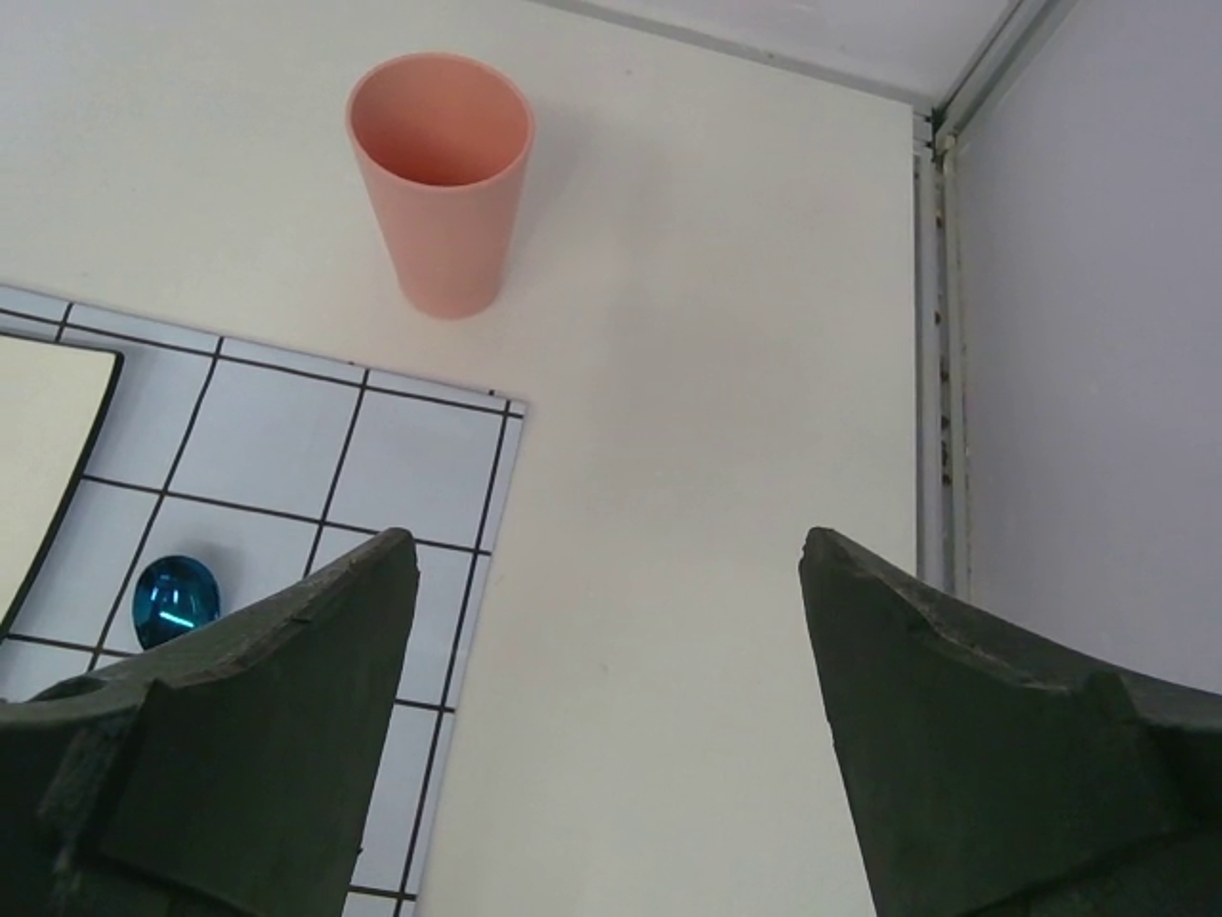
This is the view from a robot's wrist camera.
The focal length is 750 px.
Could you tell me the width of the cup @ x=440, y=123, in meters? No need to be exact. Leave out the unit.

0.08

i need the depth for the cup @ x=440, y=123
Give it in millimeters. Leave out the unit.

395

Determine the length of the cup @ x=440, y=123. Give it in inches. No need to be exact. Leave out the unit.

5

